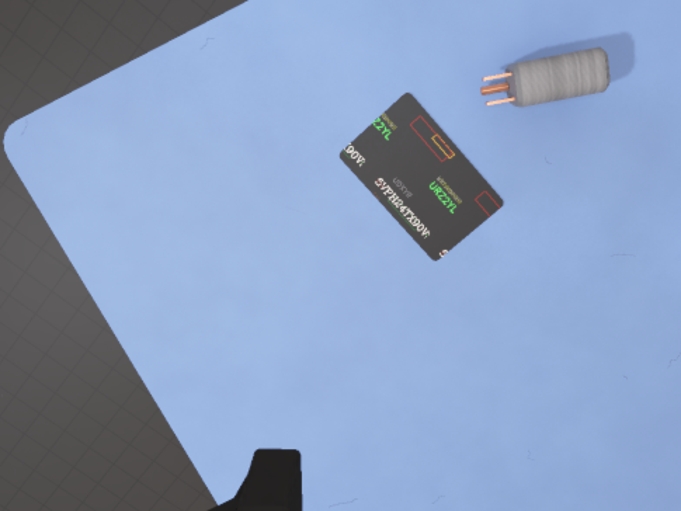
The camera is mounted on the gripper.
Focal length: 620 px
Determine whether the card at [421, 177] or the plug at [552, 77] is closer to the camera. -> The plug
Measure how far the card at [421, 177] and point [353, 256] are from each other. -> Approx. 6.2 cm
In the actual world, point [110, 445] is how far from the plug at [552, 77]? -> Approx. 35.5 cm
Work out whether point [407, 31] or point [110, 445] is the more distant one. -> Point [110, 445]
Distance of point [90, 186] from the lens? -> Approx. 36.8 cm
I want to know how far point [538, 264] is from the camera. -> Approx. 36.1 cm
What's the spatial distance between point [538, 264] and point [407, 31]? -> Approx. 15.4 cm
